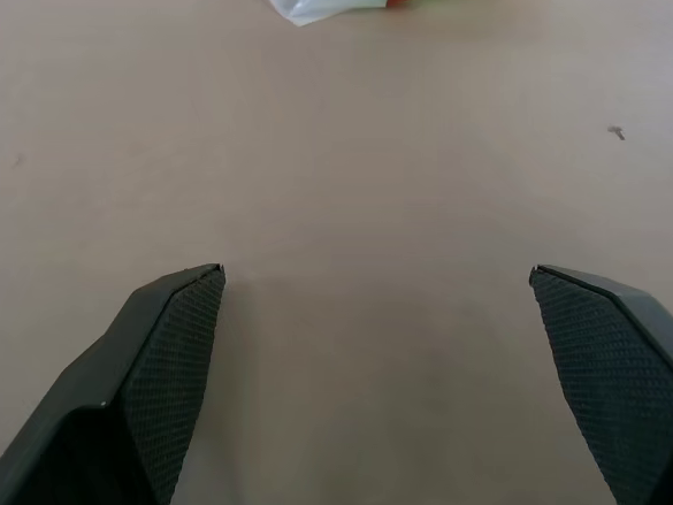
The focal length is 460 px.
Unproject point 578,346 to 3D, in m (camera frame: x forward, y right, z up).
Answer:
(0.085, 0.045, -0.018)

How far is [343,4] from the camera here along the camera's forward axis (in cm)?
17.5

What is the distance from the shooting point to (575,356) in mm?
85

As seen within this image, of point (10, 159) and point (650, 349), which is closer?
point (650, 349)

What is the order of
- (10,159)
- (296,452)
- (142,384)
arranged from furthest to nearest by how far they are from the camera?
1. (10,159)
2. (296,452)
3. (142,384)

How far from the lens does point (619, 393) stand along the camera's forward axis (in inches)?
2.71

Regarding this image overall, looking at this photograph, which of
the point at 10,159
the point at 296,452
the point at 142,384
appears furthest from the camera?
the point at 10,159

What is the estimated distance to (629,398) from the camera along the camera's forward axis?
6.7 centimetres

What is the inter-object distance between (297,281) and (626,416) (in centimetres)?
6.9

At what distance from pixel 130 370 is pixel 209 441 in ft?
0.11

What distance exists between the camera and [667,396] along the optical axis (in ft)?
0.20

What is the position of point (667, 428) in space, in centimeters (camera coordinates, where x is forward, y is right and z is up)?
(6.1, 4.5, -2.4)

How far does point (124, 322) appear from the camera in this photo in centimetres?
6.9

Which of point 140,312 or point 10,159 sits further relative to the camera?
point 10,159

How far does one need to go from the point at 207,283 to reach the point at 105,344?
0.087ft

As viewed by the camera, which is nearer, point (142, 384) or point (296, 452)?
point (142, 384)

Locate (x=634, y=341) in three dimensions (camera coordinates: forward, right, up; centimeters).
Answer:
(6.7, 4.5, -1.3)

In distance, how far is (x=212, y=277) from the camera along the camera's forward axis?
0.09 metres

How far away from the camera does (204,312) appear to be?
8.8 cm

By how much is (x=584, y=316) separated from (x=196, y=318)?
71mm

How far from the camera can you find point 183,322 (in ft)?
0.26
